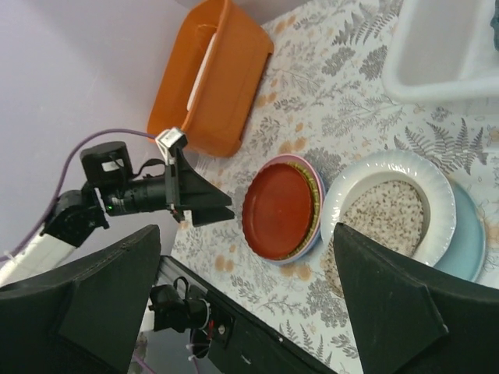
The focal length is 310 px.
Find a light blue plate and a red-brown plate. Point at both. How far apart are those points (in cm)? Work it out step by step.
Light blue plate: pixel (461, 261), depth ≈ 34.8 cm
Red-brown plate: pixel (277, 206), depth ≈ 56.7 cm
Difference in the image plane ≈ 19.9 cm
Depth difference = 56.7 - 34.8 = 21.9 cm
Distance = √(difference in the image plane² + depth difference²) = √(19.9² + 21.9²) = 29.6 cm
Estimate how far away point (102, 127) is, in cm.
81.1
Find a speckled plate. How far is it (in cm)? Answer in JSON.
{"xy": [382, 167], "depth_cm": 41.8}
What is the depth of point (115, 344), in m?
0.097
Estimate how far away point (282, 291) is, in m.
0.552
